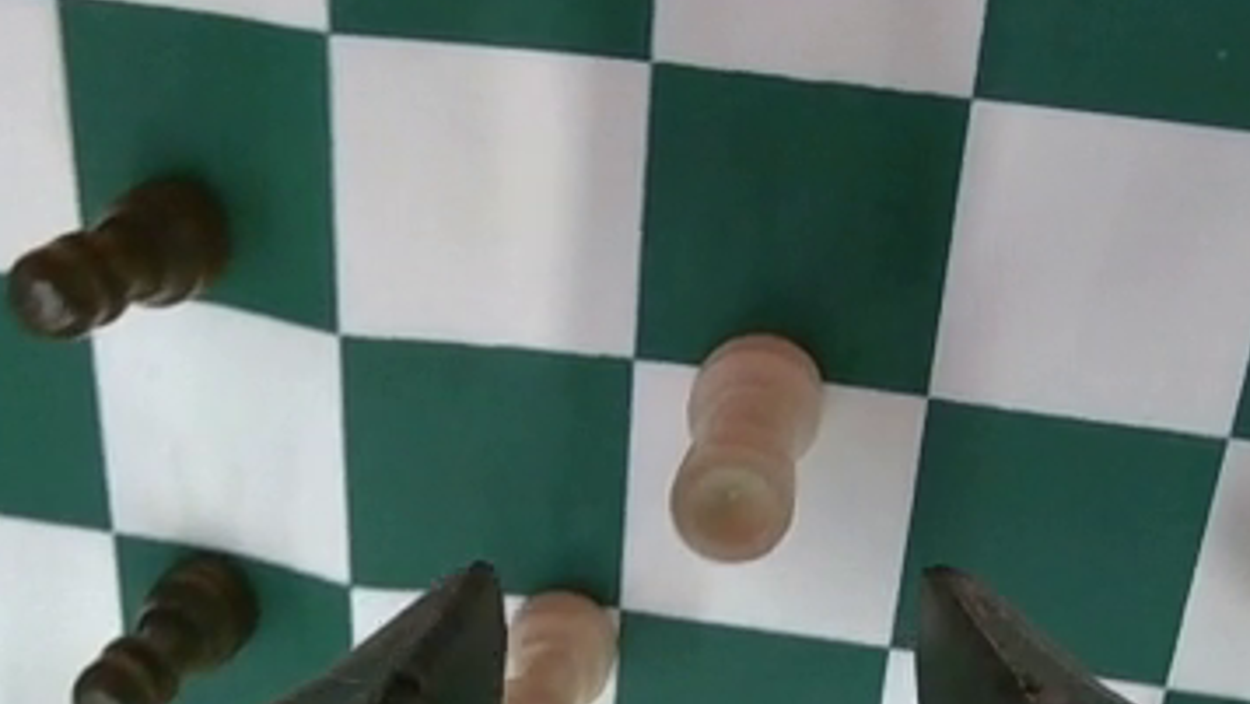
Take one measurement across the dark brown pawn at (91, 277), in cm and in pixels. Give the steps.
Real span ≈ 2.8 cm
Edges: (19, 314), (223, 212)
Span in the image = √((223 - 19)² + (314 - 212)²) = 228 px
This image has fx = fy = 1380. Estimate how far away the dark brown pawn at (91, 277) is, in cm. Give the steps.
Depth = focal length · real span / span in the image = 1380 · 2.8 / 228 = 16.9 cm
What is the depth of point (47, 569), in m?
0.20
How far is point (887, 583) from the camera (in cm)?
18.1
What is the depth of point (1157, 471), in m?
0.17
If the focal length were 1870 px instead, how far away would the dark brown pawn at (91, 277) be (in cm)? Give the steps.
Depth = focal length · real span / span in the image = 1870 · 2.8 / 228 = 23.0 cm
